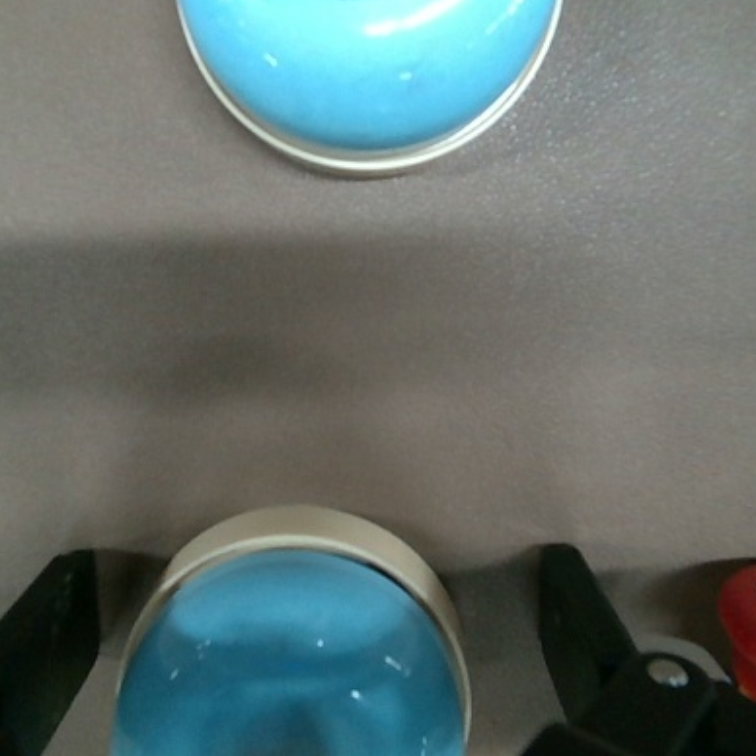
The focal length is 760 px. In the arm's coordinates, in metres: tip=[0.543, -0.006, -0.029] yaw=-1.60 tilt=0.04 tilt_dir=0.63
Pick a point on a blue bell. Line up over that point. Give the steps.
Blue bell: pixel (293, 632)
Going straight down, the gripper lands at: (317, 565)
Offset right in the image ≈ 0.001 m
Offset up in the image ≈ 0.012 m (measured in the arm's xy plane; from this camera angle, the point appears below the landing spot)
Image right, in the arm's axes = (cos(yaw), sin(yaw)) = (cos(-1.60), sin(-1.60)) = (-0.029, -1.000)
Image up, in the arm's axes = (-sin(yaw), cos(yaw)) = (1.000, -0.029)
Move = offset right · image right + offset up · image up = 0.001 · (-0.029, -1.000) + 0.012 · (1.000, -0.029) = (0.012, -0.001) m
New position = tip + move = (0.543, -0.006) + (0.012, -0.001) = (0.555, -0.007) m
Distance to move = √(0.012² + (-0.001)²) = 0.012 m
Lined up before moving (within 0.02 m)? 0.012 < 0.02, so yes
